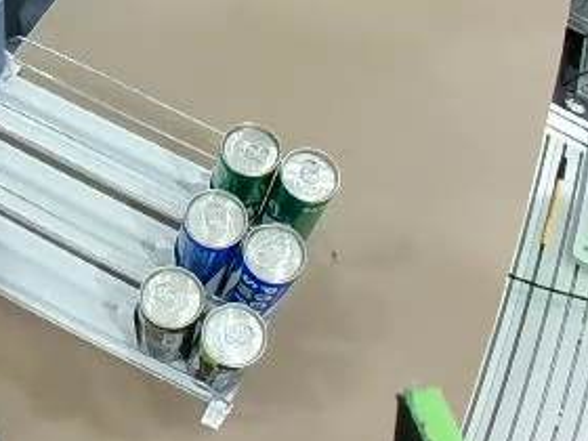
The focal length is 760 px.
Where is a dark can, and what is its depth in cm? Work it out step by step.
Pixel: (269, 261)
Edge pixels: (239, 256), (294, 279)
Apparent size = √((294 - 239)² + (279 - 256)²) = 60 px
Real size ≈ 4.7 cm
Distance = focal length · real size / apparent size = 760 · 4.7 / 60 = 59.5 cm
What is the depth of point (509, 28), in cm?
93.3
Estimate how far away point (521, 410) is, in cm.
83.1
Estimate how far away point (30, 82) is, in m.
0.80
